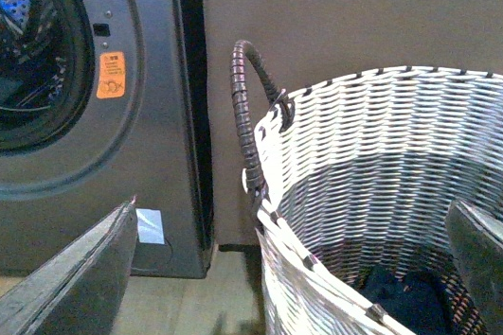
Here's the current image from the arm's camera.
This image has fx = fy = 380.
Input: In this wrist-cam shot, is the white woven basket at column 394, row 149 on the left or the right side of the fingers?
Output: right
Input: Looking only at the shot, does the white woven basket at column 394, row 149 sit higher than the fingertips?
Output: yes
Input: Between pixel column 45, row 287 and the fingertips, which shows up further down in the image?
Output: pixel column 45, row 287
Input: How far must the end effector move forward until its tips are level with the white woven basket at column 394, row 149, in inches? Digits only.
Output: 13.4
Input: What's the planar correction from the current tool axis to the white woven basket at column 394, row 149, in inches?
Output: 7.1 to the right; 8.2 down
